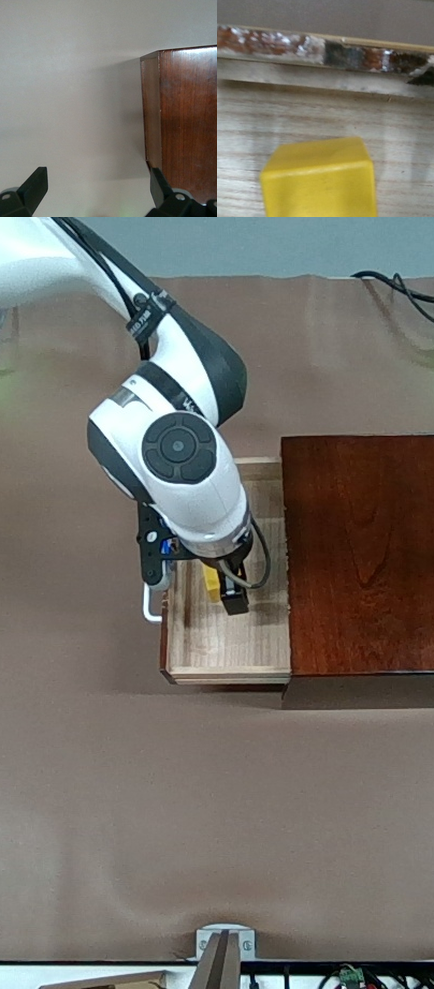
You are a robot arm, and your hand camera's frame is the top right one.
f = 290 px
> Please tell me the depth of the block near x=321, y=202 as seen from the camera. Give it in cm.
approx. 12.1 centimetres
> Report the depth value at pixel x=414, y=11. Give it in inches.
approx. 10.5 inches
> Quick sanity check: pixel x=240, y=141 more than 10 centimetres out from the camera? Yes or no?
yes
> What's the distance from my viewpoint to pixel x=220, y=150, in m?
approx. 0.173 metres
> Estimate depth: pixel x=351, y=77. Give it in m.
approx. 0.122 metres
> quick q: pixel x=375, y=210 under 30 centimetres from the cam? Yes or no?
yes
